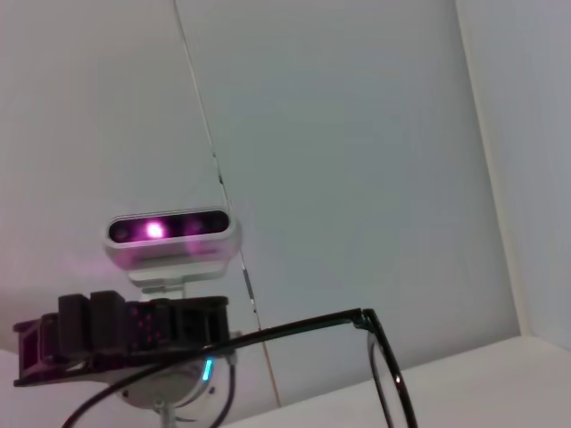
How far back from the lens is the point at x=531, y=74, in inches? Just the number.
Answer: 25.9
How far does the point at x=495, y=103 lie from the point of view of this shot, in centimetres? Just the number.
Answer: 74.3
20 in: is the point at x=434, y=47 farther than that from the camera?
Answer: Yes
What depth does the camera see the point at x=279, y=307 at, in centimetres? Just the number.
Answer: 81.0
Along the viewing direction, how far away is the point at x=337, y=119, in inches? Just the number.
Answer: 31.3
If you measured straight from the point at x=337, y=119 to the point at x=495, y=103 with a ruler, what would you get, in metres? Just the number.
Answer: 0.217
